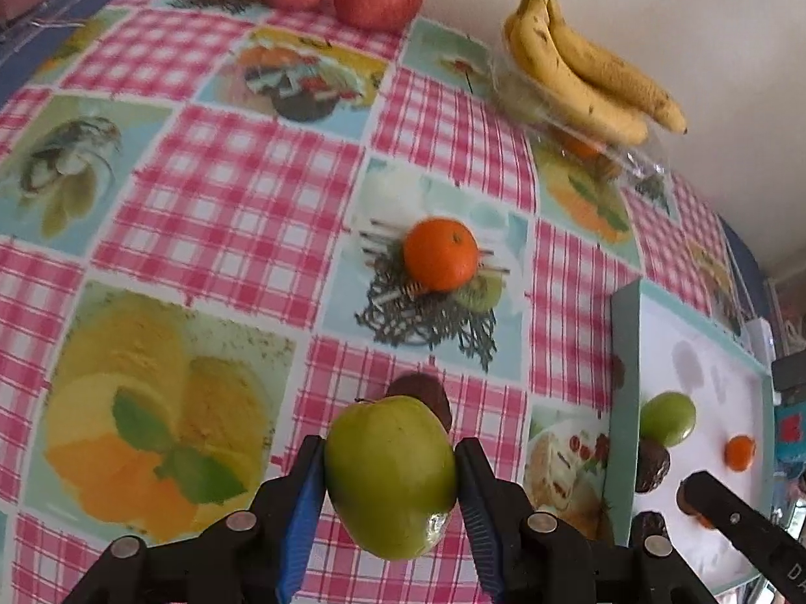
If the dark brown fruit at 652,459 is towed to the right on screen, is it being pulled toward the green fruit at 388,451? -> no
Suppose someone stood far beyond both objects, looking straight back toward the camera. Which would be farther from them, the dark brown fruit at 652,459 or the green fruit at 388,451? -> the green fruit
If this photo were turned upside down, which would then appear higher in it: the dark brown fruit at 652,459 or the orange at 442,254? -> the dark brown fruit
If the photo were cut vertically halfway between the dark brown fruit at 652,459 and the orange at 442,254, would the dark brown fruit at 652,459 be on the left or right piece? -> right
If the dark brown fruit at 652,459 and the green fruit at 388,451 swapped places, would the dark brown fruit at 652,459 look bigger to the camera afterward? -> yes
